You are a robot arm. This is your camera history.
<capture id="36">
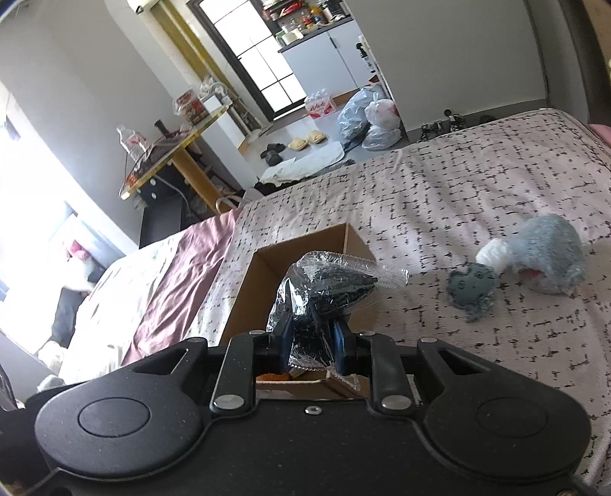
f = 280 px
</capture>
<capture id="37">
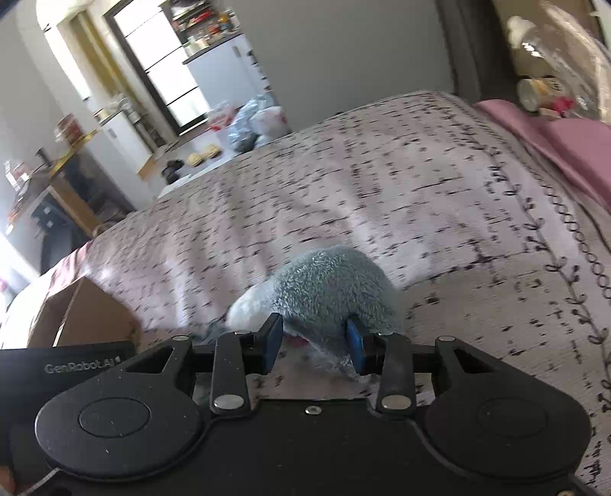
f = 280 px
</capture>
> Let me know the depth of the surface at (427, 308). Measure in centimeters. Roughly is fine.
18
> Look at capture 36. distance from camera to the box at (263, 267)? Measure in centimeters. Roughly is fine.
40
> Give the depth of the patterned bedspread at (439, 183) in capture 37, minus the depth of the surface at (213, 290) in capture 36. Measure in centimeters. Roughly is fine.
-33
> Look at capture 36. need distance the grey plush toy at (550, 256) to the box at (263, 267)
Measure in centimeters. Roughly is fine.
36
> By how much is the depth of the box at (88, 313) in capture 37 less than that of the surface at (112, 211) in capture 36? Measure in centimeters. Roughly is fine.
114
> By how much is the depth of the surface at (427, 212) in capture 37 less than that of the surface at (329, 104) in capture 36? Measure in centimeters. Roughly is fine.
202
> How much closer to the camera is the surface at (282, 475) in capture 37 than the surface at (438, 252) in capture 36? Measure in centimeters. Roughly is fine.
31
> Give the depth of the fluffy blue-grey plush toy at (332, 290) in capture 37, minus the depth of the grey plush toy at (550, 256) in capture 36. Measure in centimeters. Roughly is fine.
-7
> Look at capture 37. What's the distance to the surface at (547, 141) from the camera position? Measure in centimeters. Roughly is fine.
23
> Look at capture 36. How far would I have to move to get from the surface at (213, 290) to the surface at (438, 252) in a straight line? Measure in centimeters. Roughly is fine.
45
